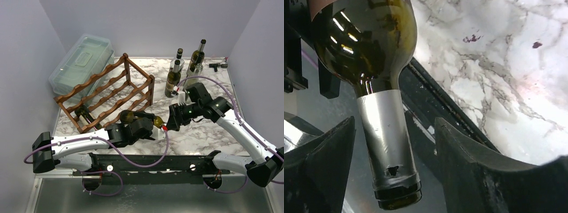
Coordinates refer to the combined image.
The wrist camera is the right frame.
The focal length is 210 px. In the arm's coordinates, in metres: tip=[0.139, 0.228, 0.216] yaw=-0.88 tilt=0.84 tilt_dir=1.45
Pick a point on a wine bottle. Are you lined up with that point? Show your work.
Wine bottle: at (363, 26)
Where the gripper would land, going straight down: (394, 120)
Error right in the image ≈ -0.007 m
Error up in the image ≈ 0.063 m
Image right, in the arm's axes = (cos(yaw), sin(yaw)) = (cos(-0.88), sin(-0.88)) = (0.637, -0.771)
Image up, in the arm's axes = (-sin(yaw), cos(yaw)) = (0.771, 0.637)
Move = error right × image right + error up × image up = -0.007 × (0.637, -0.771) + 0.063 × (0.771, 0.637) = (0.044, 0.046) m
Goal = tip + move = (0.139, 0.228) + (0.044, 0.046) = (0.183, 0.274) m
Length of the move = √(0.044² + 0.046²) = 0.064 m
Lined up (within 0.02 m)? 0.064 ≥ 0.02, so no
